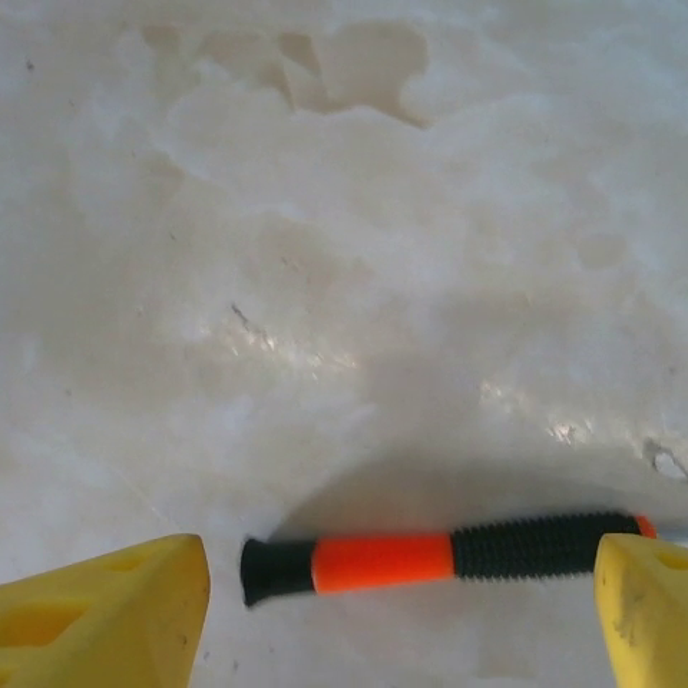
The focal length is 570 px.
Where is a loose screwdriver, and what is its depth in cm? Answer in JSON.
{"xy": [442, 556], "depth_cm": 13.5}
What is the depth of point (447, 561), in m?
0.14
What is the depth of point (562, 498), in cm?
13.7
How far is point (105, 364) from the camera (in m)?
0.14
